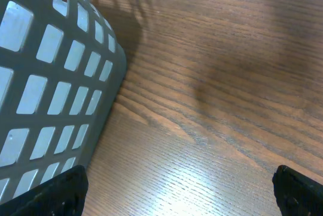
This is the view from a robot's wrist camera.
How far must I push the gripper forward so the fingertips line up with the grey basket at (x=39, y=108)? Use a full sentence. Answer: Counting only the direction the gripper points, the grey basket at (x=39, y=108) is ahead of the jaw tips by 0.040 m.
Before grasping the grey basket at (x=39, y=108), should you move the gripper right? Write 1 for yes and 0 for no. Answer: 0
